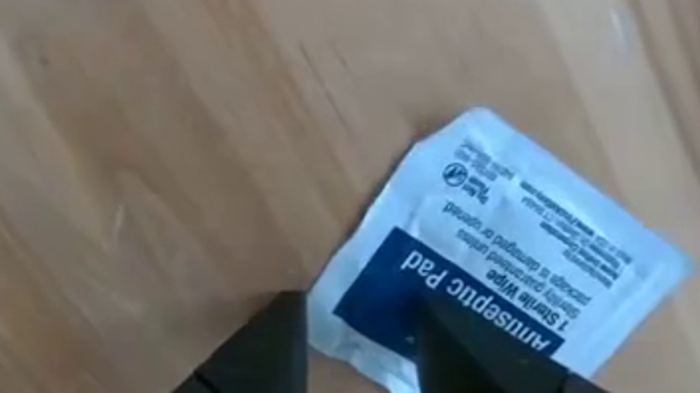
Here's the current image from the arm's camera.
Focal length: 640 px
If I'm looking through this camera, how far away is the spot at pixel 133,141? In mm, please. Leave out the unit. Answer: 92
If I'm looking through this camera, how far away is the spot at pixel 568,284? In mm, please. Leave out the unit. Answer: 108
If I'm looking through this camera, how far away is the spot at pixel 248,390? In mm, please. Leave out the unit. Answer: 69
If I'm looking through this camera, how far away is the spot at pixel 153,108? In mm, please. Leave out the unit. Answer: 92
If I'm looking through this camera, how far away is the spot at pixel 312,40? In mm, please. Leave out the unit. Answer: 92
